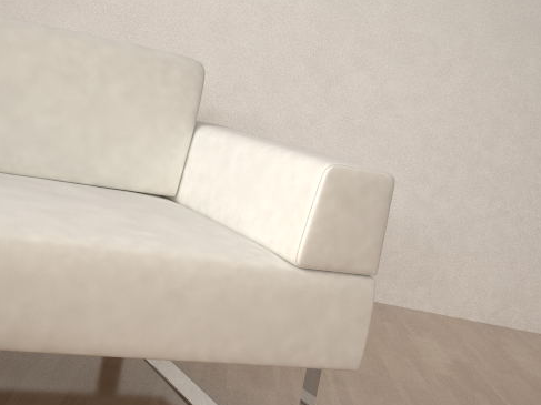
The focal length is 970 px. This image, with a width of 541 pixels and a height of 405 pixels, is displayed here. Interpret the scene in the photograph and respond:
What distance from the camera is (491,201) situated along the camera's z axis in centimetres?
370

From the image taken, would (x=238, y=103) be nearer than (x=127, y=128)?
No

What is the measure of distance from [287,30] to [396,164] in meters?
0.65

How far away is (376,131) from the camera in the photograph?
144 inches

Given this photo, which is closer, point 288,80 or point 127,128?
point 127,128

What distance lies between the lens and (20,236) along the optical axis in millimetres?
1598

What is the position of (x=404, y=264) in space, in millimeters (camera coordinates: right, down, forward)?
(504, 228, 3713)

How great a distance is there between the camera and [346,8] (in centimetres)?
360

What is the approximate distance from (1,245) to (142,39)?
2.12m

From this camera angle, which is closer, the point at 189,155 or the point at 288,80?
the point at 189,155

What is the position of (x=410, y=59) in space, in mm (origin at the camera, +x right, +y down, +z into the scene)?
(527, -538, 3626)

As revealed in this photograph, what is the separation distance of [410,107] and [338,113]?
0.90ft

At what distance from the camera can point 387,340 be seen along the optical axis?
10.3ft

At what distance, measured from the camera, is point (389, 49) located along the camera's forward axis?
3618 millimetres

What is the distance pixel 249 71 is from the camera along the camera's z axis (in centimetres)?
361

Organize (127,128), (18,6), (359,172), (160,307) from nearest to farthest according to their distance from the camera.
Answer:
(160,307), (359,172), (127,128), (18,6)

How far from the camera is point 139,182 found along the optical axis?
2.30m

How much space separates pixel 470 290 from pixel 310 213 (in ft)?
6.70

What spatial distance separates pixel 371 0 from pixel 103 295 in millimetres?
2234

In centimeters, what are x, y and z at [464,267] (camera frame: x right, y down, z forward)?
(73, 24, 372)

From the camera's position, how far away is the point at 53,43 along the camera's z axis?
7.28 ft

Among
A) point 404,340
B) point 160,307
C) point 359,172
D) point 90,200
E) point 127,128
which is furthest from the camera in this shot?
point 404,340

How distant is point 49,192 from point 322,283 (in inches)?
22.8
